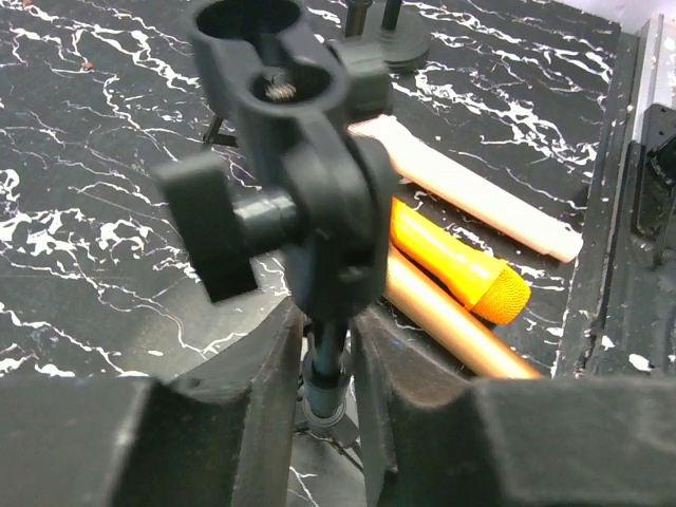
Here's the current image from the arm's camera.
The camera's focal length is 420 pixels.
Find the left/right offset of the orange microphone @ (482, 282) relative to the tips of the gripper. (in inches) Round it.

The TCP must translate sideways to align with the orange microphone @ (482, 282), by 5 in to the right.

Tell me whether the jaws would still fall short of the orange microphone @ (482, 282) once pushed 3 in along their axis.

Yep.

